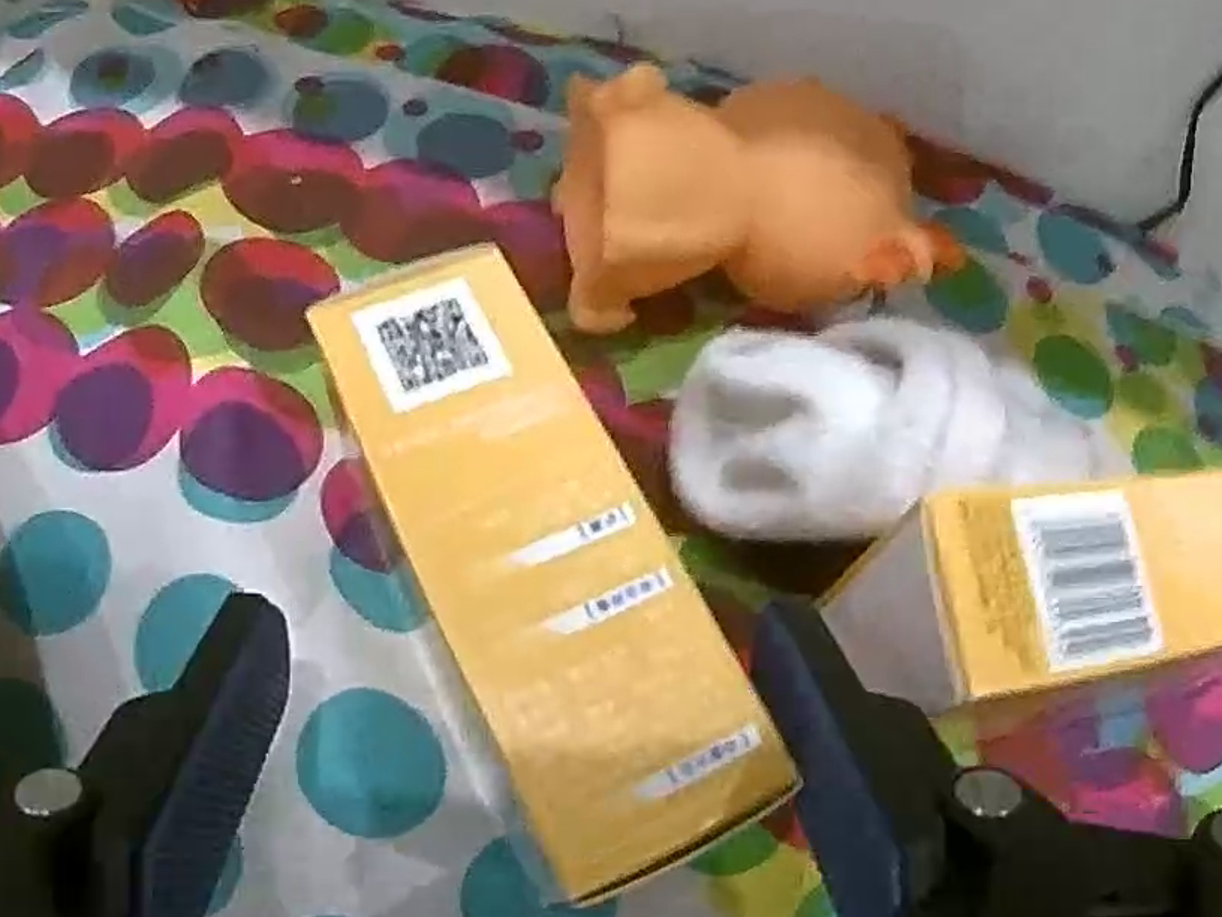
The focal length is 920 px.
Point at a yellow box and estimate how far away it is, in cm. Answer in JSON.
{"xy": [610, 697], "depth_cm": 9.9}
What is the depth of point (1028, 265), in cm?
21.2
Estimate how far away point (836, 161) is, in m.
0.166
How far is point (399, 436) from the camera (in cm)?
11.7
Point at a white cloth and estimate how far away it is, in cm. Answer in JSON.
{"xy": [827, 433], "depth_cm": 13.3}
